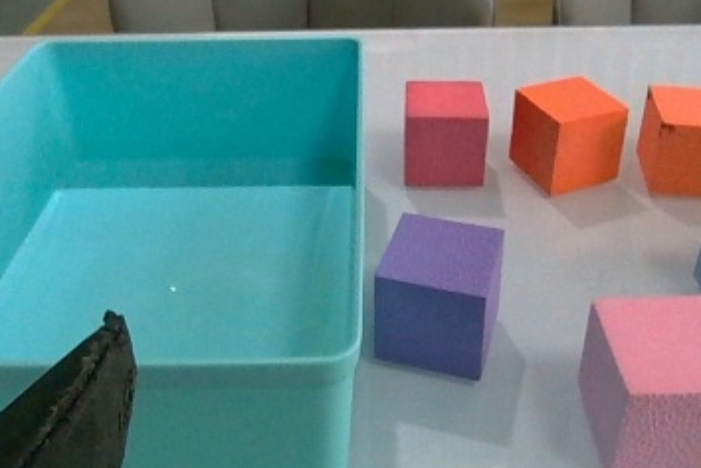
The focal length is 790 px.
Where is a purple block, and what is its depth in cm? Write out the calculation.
Pixel: (438, 274)
Endpoints: (423, 368), (449, 220)
Size in pixels = √((449 - 423)² + (368 - 220)²) = 150 px
True size ≈ 8.1 cm
Distance from the camera = focal length × true size / size in pixels = 790 × 8.1 / 150 = 42.7 cm
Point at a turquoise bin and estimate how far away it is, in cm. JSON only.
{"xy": [167, 183], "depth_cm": 58.6}
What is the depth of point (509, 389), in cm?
42.0
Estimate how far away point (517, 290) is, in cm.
48.9
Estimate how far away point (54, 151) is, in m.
0.572
